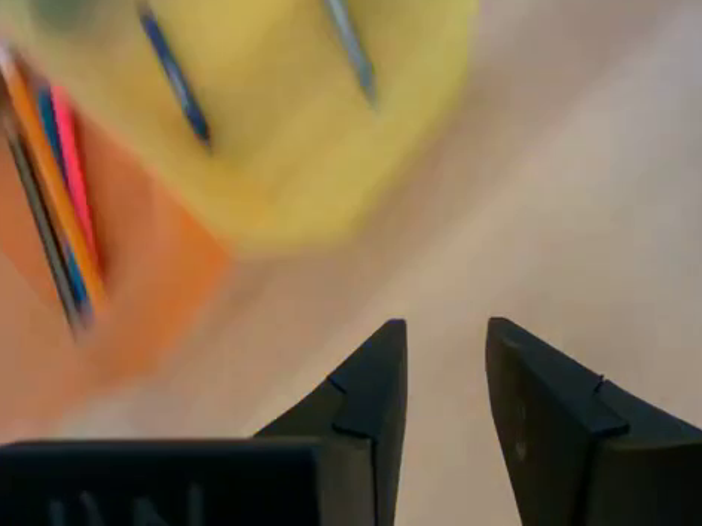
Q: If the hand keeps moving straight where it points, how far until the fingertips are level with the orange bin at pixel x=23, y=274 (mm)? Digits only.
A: 143
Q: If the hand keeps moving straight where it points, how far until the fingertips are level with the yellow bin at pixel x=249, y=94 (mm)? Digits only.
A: 154
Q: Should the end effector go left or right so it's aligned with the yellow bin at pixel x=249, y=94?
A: left
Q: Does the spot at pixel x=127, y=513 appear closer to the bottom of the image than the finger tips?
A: yes
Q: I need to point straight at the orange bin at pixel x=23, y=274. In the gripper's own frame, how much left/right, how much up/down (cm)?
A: left by 21.4 and down by 3.8
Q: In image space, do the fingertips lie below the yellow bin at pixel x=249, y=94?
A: yes
